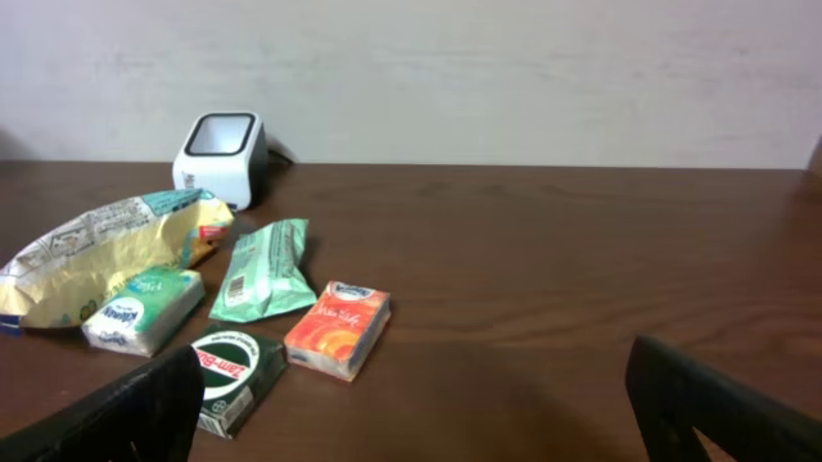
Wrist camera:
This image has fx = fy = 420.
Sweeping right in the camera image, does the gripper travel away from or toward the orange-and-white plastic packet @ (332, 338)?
away from
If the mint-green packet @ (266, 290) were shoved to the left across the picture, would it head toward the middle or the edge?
the edge
